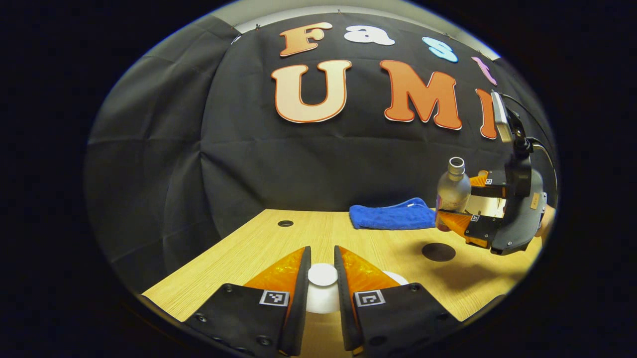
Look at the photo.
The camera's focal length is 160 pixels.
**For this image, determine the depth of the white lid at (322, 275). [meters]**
It's roughly 0.099 meters from the lens.

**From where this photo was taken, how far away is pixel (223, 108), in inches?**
That's 20.1 inches.

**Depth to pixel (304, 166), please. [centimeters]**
That's 59.5 centimeters.

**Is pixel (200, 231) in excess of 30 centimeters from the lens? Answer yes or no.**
Yes

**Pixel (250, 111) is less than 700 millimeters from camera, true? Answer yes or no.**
Yes

